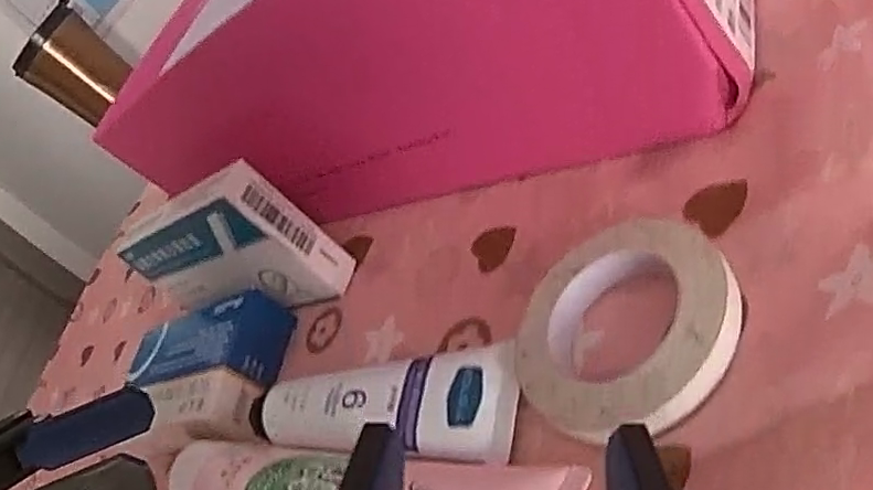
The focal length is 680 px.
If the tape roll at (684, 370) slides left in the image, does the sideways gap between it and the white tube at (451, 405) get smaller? Yes.
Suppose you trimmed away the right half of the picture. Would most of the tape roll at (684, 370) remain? No.
